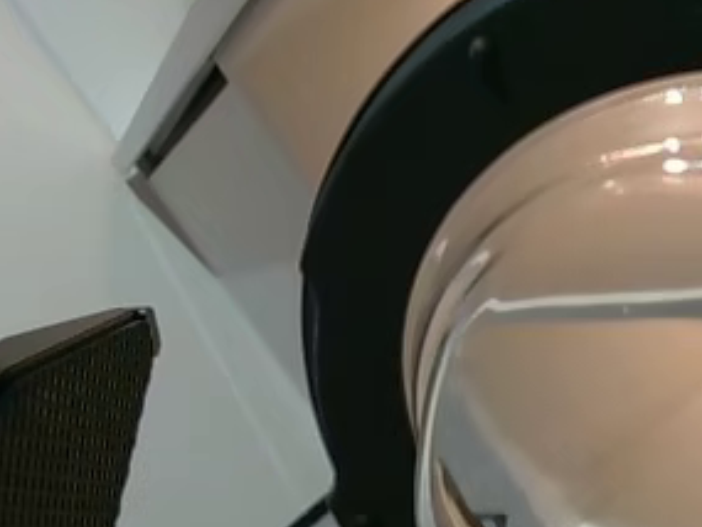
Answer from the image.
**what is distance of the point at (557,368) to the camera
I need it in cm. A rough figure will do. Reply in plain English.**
The point at (557,368) sits 35 centimeters from the camera.

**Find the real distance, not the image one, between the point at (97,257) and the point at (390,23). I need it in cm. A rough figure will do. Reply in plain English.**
The segment joining the point at (97,257) and the point at (390,23) has a length of 81 centimeters.

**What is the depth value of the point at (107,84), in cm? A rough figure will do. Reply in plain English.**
From the lens, the point at (107,84) is about 164 centimeters away.

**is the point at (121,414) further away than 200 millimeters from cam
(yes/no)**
no

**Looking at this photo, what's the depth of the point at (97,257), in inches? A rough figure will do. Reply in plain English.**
The point at (97,257) appears at a camera distance of 65 inches.

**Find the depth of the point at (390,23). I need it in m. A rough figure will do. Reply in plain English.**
The point at (390,23) appears at a camera distance of 1.03 meters.

